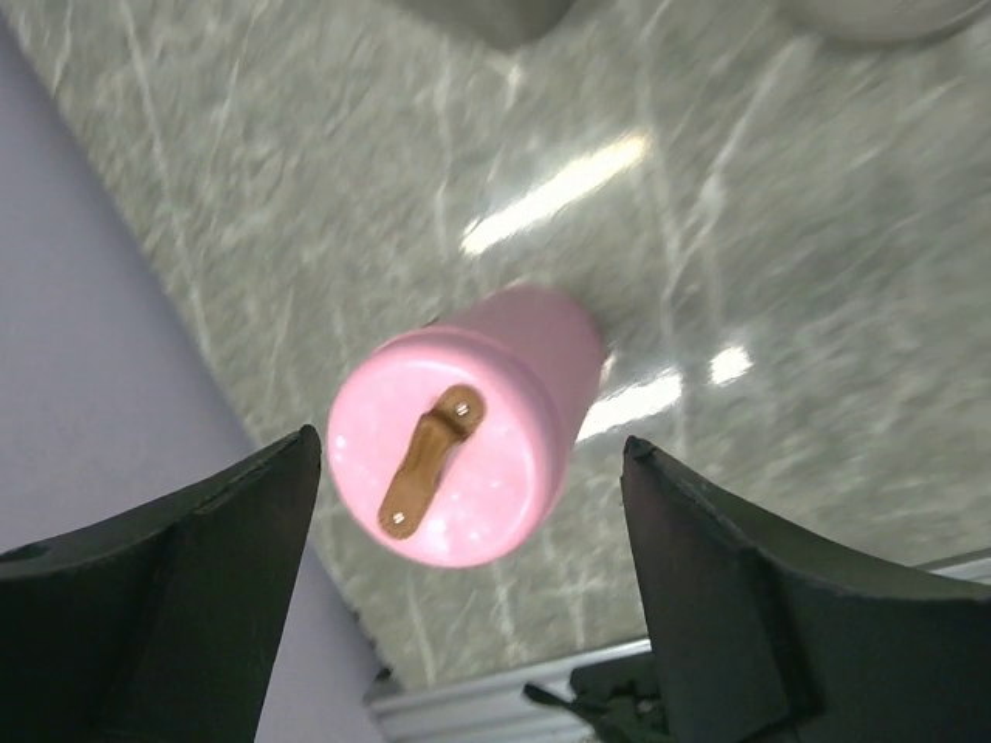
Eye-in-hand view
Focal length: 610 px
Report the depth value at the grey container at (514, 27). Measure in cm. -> 32.8 cm.
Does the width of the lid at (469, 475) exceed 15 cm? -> No.
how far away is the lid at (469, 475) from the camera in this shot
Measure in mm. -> 258 mm.
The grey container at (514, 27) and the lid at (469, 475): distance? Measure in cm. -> 24.4 cm.
